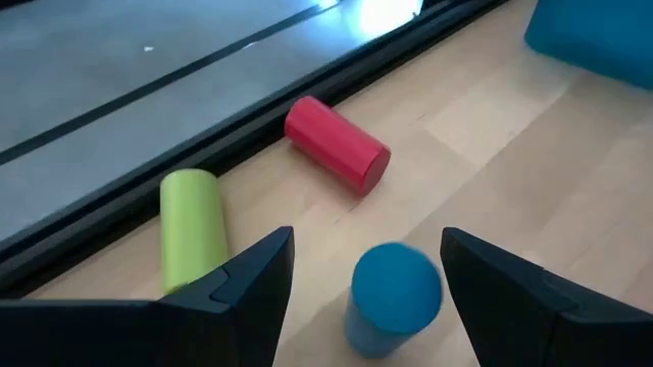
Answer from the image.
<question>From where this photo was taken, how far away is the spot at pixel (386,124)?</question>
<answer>about 223 mm</answer>
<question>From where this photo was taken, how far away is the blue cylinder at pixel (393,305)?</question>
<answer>about 102 mm</answer>
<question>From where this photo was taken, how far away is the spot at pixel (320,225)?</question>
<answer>about 180 mm</answer>
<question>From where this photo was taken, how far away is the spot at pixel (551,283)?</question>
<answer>about 67 mm</answer>
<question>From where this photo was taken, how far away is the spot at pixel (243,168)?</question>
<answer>about 200 mm</answer>
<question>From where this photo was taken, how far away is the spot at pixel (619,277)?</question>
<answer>about 168 mm</answer>
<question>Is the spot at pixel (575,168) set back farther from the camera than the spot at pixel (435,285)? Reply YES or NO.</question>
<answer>YES</answer>
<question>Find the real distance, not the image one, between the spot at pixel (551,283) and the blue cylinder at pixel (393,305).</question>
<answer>about 47 mm</answer>
